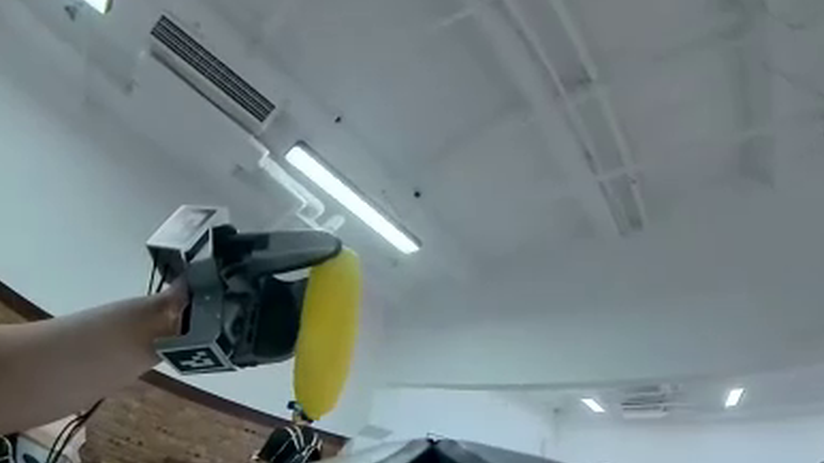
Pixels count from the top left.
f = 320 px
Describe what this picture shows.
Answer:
An arm wearing a dark gripper-like device on its hand holds up a long yellow object in a room with a white ceiling and bright strip lights.
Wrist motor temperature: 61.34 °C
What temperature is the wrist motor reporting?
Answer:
The wrist motor is reporting 61.34 °C.
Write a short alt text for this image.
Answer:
A gripper device worn on a hand holds a yellow object beneath a white ceiling.
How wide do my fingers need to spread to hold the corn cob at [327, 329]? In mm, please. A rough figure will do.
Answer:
50
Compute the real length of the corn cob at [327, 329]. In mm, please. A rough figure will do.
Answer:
157
